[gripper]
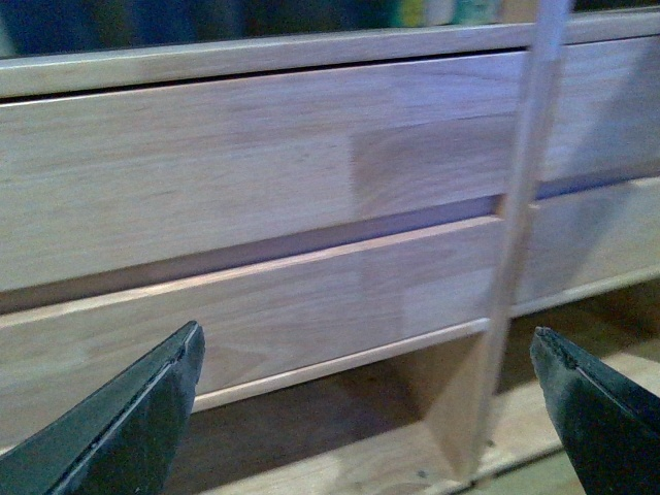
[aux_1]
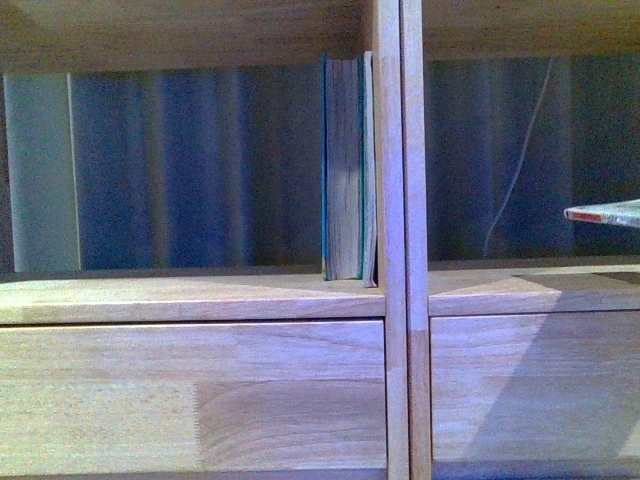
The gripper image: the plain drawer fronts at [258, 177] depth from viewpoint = 0.325 m
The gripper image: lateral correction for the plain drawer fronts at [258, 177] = Left
